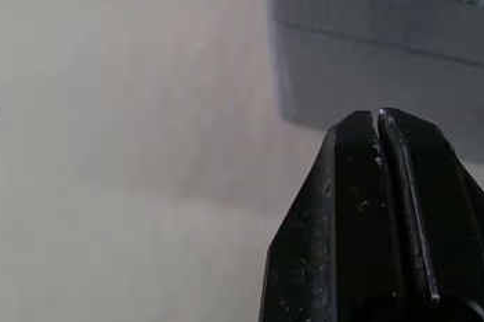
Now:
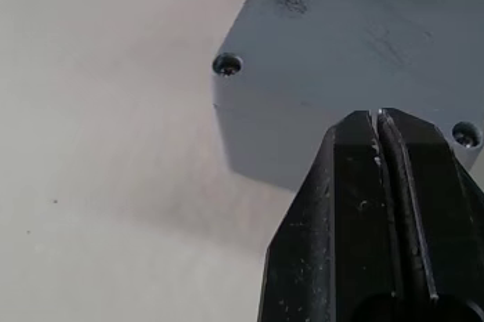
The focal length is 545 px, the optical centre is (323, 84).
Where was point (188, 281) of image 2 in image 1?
[180, 199]
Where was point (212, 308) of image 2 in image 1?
[213, 235]
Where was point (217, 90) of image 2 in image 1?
moved
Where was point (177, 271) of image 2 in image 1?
[165, 186]
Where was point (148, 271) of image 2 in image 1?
[126, 187]
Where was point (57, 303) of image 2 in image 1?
[3, 228]
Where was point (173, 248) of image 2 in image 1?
[159, 156]
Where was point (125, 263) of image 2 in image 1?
[94, 176]
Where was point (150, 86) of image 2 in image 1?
out of view
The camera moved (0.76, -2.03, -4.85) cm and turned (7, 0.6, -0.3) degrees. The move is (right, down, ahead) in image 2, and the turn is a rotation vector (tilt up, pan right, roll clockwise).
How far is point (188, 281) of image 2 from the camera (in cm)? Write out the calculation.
Same point in image 1: (180, 199)
Lens distortion: small
Without the rotation = (180, 199) rotated by (-7, -0.6, 0.3) degrees = (168, 270)
Parallax in x = 168 - 188 = -20 px
Pixels from centre = 168 - 323 = -155 px
Depth = (focal length × move right - pixels from centre × move ahead) / parallax = (545 × 0.76 - (-155) × (-4.85)) / (-20) = (414.2 - 751.75) / (-20) = -337.55 / (-20) = 16.9 cm
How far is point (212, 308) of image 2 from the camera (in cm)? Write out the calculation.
Same point in image 1: (213, 235)
Lens distortion: small
Without the rotation = (213, 235) rotated by (-7, -0.6, 0.3) degrees = (201, 309)
Parallax in x = 201 - 212 = -11 px
Pixels from centre = 201 - 323 = -122 px
Depth = (focal length × move right - pixels from centre × move ahead) / parallax = (545 × 0.76 - (-122) × (-4.85)) / (-11) = (414.2 - 591.7) / (-11) = -177.5 / (-11) = 16.1 cm
